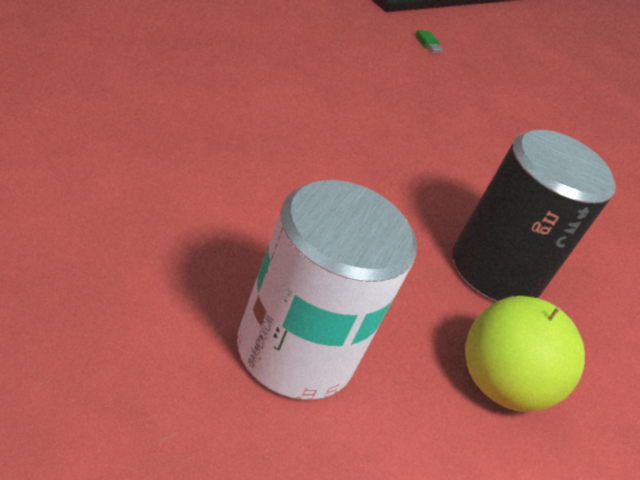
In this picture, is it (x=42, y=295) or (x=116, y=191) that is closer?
(x=42, y=295)

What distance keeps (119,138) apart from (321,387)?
25.3 cm

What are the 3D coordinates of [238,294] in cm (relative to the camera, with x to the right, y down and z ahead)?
(-5.2, 3.5, 48.1)

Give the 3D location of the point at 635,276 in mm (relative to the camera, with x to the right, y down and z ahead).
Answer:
(262, 30, 627)

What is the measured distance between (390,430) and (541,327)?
107 millimetres

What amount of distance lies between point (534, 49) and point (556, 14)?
145 mm

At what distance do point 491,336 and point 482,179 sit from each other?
245mm

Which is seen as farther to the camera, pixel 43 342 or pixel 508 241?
pixel 508 241

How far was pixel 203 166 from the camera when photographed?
0.56 metres

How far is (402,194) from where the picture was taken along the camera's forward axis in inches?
24.10

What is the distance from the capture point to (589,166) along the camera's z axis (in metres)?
0.51

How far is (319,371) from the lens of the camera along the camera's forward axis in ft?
1.36

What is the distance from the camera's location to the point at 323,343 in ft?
1.30

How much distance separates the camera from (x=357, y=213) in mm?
396

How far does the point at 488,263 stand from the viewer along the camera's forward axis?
0.53m

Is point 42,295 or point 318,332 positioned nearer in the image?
point 318,332

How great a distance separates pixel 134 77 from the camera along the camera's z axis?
2.031ft
